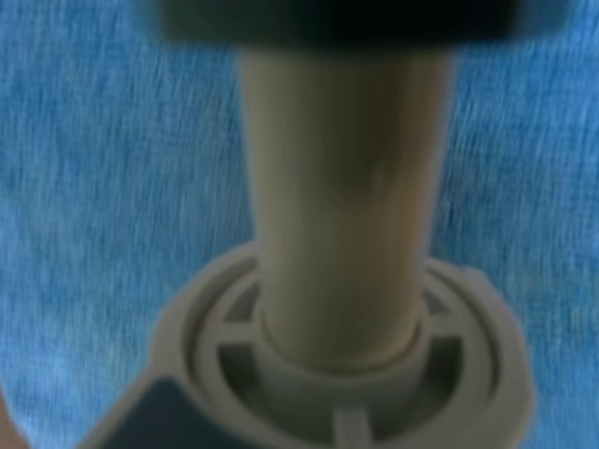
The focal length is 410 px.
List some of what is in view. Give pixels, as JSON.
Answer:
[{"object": "pipette", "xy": [342, 250]}, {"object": "cloth", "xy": [598, 187]}]

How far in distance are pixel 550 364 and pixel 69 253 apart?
0.157 m

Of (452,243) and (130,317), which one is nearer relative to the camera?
(452,243)

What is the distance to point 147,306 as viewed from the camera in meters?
0.143

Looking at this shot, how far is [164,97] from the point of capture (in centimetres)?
11.1

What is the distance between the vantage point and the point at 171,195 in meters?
0.122

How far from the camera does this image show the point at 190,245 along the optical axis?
128 mm

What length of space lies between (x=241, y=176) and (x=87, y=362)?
11.0 cm

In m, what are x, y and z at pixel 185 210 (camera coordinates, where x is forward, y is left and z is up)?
(0.123, 0.034, 0.004)

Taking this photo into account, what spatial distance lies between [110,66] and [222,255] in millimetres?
60

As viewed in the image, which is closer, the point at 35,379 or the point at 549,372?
the point at 549,372

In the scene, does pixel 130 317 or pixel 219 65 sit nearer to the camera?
pixel 219 65

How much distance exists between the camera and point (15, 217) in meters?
0.144

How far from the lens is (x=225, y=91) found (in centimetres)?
10.5

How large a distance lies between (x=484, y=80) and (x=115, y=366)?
0.161m

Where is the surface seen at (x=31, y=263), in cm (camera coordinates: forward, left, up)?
(15.1, 9.8, -1.4)

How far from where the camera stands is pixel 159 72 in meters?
0.108

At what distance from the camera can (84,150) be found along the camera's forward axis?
125 millimetres
